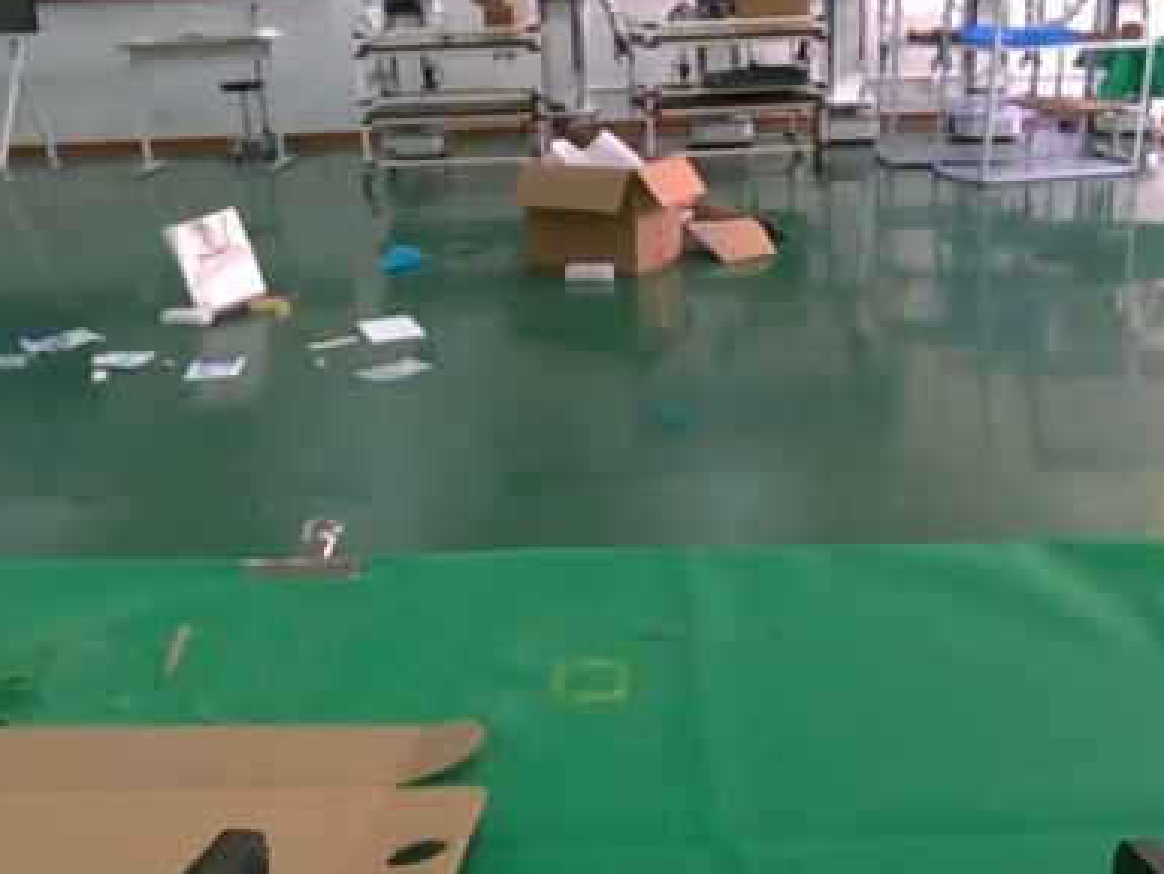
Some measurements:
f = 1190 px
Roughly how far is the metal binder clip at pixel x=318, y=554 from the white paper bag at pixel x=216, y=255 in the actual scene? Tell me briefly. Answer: approx 3545 millimeters
